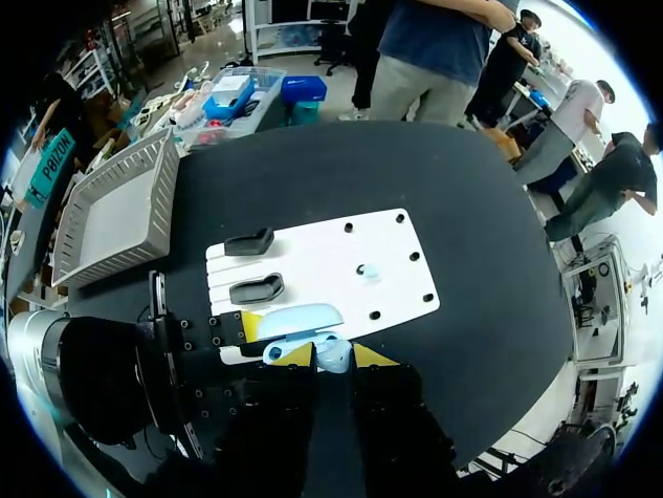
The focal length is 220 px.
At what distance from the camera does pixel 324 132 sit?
0.386 meters

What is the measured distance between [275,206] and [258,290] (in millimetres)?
139

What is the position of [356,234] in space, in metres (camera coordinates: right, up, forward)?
(0.034, 0.020, 0.300)

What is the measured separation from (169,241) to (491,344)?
1.787 feet

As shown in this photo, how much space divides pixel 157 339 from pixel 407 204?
14.14 inches

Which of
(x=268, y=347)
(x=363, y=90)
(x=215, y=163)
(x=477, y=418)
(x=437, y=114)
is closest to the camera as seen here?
(x=268, y=347)

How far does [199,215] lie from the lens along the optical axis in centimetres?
30.1

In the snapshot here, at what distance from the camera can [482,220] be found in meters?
0.350

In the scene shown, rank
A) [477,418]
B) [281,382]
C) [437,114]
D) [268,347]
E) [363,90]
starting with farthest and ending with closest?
[363,90] → [437,114] → [477,418] → [268,347] → [281,382]

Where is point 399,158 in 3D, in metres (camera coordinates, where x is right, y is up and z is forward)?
(0.127, 0.171, 0.379)

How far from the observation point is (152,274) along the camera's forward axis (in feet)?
0.373

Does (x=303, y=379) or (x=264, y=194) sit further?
(x=264, y=194)

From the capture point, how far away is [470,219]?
34.7 cm

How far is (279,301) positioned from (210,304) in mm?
98

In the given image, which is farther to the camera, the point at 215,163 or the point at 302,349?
the point at 215,163

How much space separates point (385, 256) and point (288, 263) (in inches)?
5.11

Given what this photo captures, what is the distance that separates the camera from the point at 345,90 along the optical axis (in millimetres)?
1707

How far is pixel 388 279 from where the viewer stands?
0.282m

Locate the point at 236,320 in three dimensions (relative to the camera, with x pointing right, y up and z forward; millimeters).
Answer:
(-56, -41, 115)

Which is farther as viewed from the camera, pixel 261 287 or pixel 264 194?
pixel 264 194

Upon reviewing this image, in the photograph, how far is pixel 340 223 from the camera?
0.995 ft

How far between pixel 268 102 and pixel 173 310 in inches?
25.39

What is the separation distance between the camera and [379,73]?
594mm
